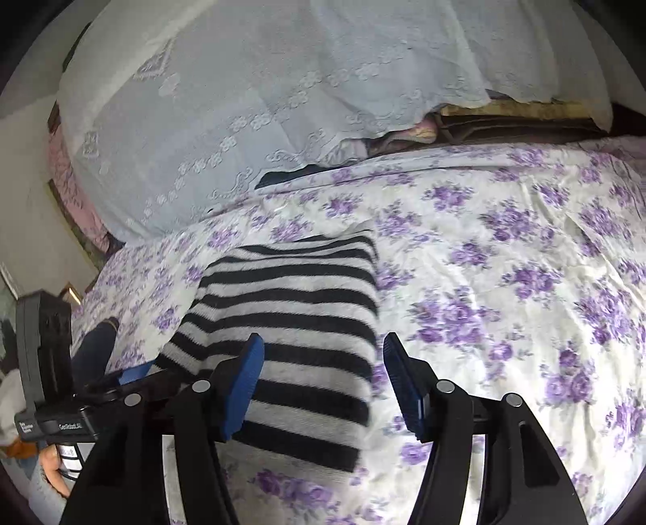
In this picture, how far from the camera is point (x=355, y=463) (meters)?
0.109 m
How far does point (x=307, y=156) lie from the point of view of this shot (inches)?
21.3 in
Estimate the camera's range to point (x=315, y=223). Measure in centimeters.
37.6 cm
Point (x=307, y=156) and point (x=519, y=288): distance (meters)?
0.515 m
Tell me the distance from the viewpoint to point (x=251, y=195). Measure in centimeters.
54.0 cm
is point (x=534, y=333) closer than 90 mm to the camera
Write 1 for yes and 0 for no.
0
